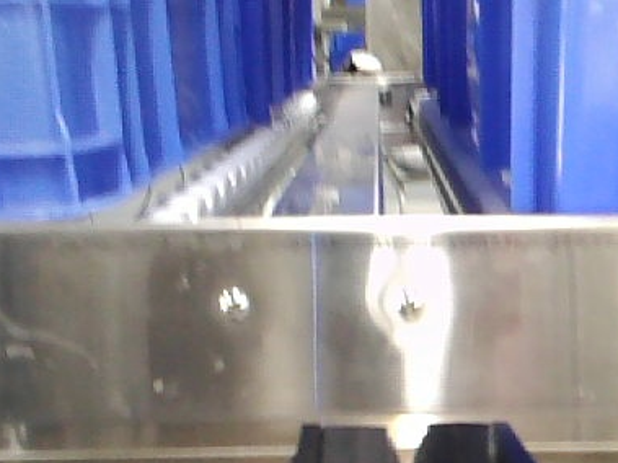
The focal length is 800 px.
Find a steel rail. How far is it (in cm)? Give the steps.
Pixel: (615, 335)
Edge pixels: (399, 217), (402, 448)
Apparent size = √((402 − 399)² + (448 − 217)²) = 231 px
Real size ≈ 7.2 cm
Depth = focal length × real size / apparent size = 800 × 7.2 / 231 = 24.9 cm
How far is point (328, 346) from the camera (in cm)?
26.1
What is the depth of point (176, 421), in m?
0.27
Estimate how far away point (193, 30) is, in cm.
50.4
